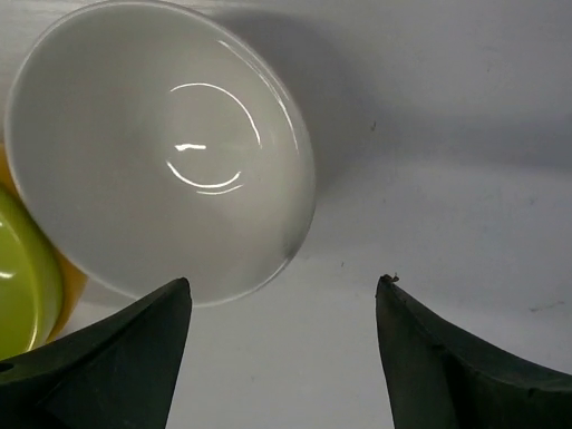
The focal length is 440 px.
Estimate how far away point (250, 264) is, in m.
0.18
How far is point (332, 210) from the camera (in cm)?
22.0
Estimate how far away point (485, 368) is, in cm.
7.5
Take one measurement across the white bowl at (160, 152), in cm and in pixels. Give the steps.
Actual size ≈ 11.2 cm
Edges: (37, 40), (283, 267)
Size in the image = √((283 − 37)² + (267 − 40)²) = 335 px
